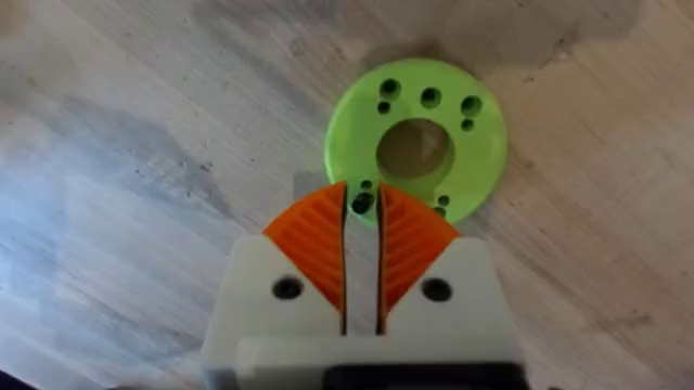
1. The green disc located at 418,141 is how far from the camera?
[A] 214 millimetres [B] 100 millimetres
A
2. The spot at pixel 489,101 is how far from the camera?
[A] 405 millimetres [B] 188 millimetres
B
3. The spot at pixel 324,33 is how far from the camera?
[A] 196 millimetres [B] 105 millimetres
A
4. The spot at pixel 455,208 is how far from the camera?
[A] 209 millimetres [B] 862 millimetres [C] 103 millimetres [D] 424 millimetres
A
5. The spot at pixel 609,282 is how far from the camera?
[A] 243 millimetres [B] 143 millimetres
A
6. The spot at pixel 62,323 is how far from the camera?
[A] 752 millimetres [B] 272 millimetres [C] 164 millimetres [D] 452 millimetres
B
